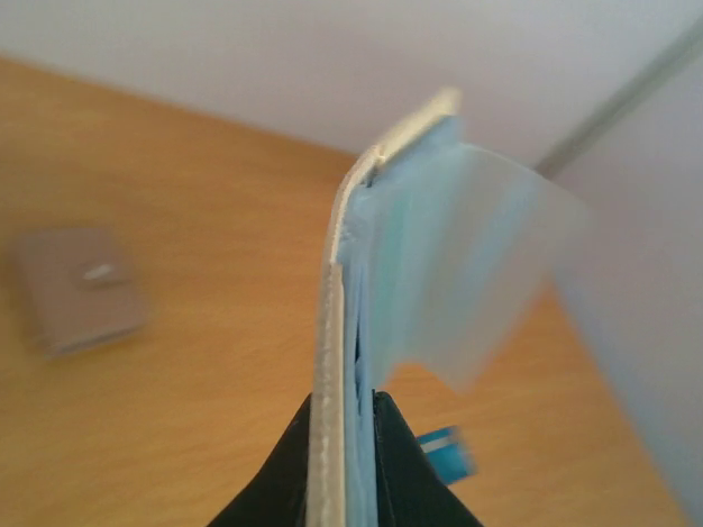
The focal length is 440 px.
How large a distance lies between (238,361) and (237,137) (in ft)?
1.09

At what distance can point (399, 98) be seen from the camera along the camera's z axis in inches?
26.59

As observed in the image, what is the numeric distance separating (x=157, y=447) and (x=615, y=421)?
0.68 meters

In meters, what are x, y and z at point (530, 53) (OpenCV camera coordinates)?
(0.276, -0.324, 0.674)

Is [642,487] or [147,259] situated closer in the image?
[147,259]

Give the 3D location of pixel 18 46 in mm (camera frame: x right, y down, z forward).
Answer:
(-362, -235, 467)

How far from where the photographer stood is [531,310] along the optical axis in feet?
2.48

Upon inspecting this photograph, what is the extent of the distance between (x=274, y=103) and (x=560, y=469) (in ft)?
2.04

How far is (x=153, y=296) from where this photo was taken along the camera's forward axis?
40.3cm

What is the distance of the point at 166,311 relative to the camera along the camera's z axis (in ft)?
1.31

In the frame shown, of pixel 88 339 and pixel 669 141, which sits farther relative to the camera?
pixel 669 141

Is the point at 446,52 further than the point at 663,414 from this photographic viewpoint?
No

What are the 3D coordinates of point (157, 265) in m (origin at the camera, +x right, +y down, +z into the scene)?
(-0.188, 0.002, 0.423)

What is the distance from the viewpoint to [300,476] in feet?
0.20

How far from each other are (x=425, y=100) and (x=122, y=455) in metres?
0.62

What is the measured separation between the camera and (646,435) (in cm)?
72.3

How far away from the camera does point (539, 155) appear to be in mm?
892

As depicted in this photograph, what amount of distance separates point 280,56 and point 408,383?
1.441 ft

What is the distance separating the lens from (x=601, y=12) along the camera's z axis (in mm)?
649

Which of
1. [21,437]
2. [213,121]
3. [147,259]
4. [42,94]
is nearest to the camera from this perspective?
[21,437]

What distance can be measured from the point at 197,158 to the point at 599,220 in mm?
708

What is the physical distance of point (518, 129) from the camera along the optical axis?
81.1 cm

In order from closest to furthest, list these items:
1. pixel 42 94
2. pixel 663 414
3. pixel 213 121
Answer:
pixel 42 94, pixel 213 121, pixel 663 414
